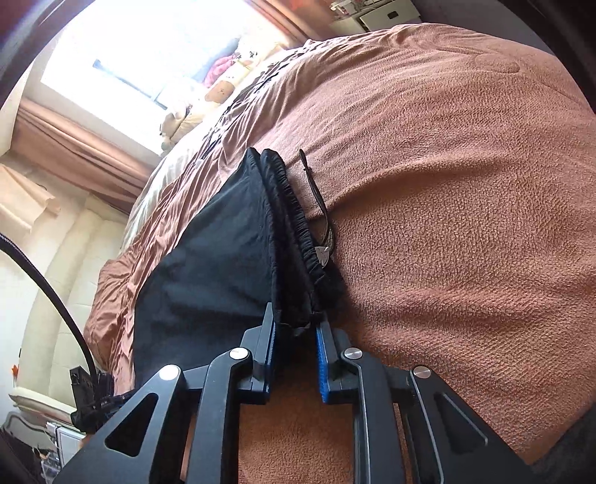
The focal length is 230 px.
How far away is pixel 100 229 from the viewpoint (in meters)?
1.351

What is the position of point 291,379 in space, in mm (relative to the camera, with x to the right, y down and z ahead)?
(-2, 77, 132)

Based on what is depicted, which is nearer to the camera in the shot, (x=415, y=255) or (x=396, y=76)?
(x=415, y=255)

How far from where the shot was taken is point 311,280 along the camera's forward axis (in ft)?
0.427

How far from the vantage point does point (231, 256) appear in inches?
8.25

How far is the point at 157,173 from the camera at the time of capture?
1.102 m

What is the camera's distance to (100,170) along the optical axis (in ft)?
3.713

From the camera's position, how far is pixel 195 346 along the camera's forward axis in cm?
19.5

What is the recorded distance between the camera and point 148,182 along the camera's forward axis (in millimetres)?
1214

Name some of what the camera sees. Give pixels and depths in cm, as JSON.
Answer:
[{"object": "pants", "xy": [209, 261], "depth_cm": 23.2}, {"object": "drawstring", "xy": [320, 209], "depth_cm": 18.2}]

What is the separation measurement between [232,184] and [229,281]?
13.9cm

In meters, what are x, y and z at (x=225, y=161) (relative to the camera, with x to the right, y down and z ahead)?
(-0.144, -0.194, 0.448)

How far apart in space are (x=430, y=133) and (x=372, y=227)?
9.1 cm

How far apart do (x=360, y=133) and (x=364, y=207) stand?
0.088m

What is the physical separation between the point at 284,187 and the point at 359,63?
283 millimetres

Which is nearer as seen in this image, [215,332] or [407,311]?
[407,311]

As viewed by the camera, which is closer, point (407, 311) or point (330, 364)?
point (330, 364)

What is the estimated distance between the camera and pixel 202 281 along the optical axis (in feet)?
0.738
